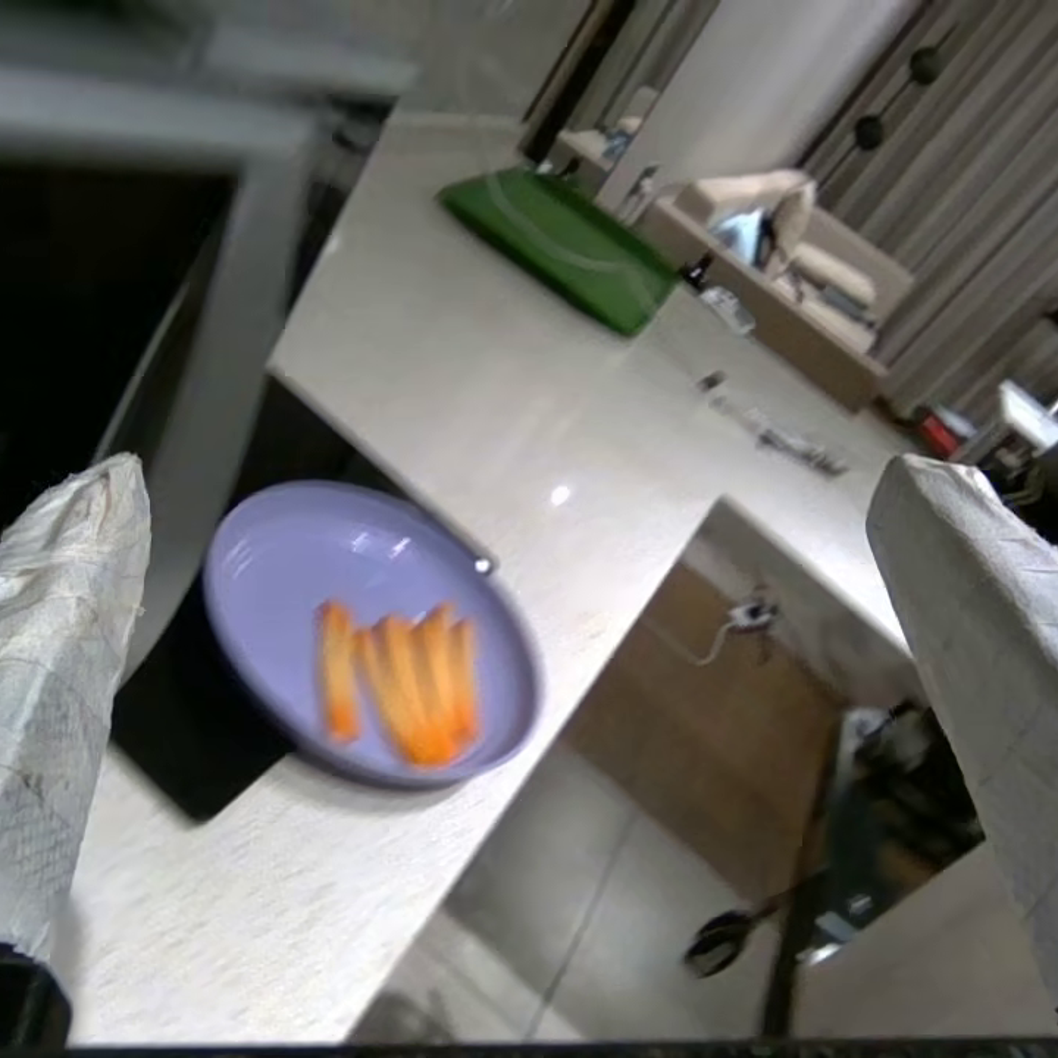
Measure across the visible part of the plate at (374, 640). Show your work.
True size ≈ 19.2 cm
Opposite edges: (265, 489), (471, 775)
Size in the image = √((471 - 265)² + (775 - 489)²) = 352 px
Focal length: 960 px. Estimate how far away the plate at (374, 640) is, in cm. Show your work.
Depth = focal length · true size / size in the image = 960 · 19.2 / 352 = 52.4 cm
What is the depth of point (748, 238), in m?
2.207
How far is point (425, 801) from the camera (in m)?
0.479
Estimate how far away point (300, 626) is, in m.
0.502
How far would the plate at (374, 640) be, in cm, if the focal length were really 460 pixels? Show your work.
Depth = focal length · true size / size in the image = 460 · 19.2 / 352 = 25.1 cm
